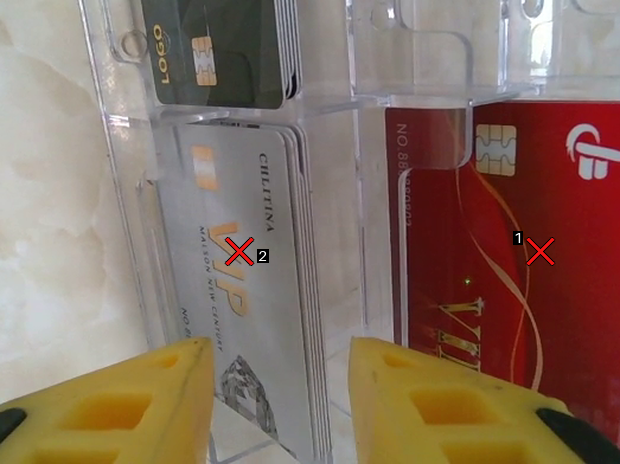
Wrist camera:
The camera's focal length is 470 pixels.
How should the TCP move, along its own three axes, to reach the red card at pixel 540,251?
right 2.1 inches; up 0.7 inches; forward 0.5 inches
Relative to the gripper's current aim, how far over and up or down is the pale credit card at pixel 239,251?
left 0.4 inches; up 0.3 inches
